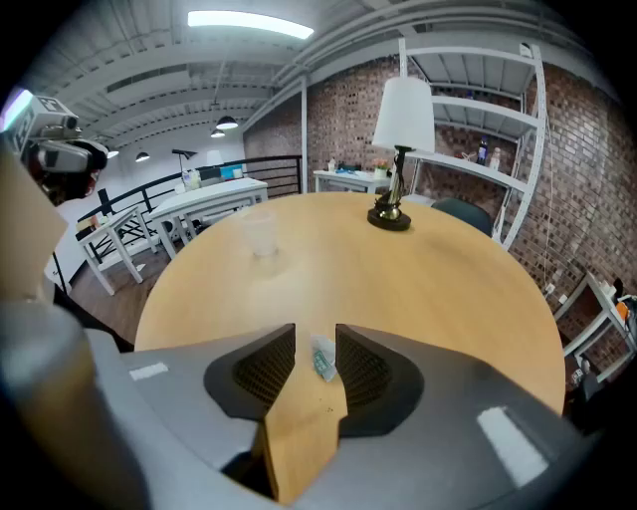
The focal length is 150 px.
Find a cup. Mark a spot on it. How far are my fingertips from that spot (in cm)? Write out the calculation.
Where the fingertips would meet: at (308, 322), depth ~ 10.7 cm
Cup: at (260, 223), depth ~ 24.6 cm
Forward = object depth - fingertip depth = 24.6 - 10.7 = 13.9 cm
Right of the fingertips ~ -9.1 cm
Down from the fingertips ~ -10.2 cm
Straight-line distance = sqrt(forward**2 + right**2 + down**2) = sqrt(13.9**2 + (-9.1)**2 + (-10.2)**2) = 19.5 cm
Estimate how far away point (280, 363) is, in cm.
8.3
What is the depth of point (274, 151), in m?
3.847
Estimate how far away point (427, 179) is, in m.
1.389
